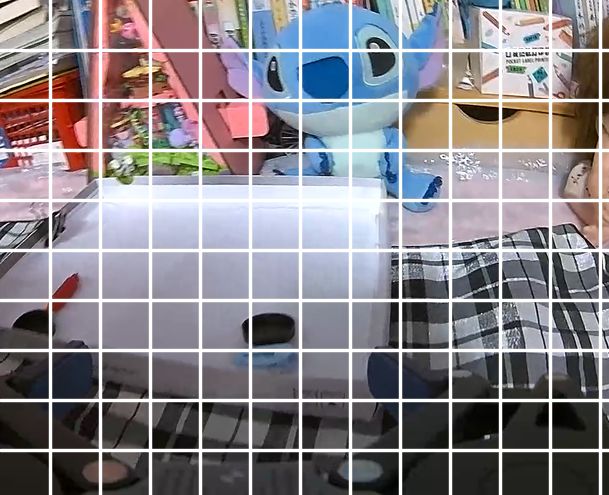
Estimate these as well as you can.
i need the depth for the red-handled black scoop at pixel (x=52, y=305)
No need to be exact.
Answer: around 12 inches
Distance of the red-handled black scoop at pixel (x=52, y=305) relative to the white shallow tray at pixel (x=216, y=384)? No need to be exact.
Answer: around 7 inches
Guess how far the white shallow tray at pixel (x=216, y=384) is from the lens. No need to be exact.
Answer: around 9 inches
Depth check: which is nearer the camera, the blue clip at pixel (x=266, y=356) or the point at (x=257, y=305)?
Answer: the blue clip at pixel (x=266, y=356)
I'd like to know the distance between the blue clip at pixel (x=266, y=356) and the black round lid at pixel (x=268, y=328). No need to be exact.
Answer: around 1 inch
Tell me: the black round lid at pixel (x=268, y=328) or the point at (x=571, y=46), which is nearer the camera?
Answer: the black round lid at pixel (x=268, y=328)
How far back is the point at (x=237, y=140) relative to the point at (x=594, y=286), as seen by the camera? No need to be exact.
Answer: around 6 inches
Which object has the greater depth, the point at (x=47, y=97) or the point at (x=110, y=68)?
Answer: the point at (x=47, y=97)
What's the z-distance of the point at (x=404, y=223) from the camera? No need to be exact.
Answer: around 15 inches
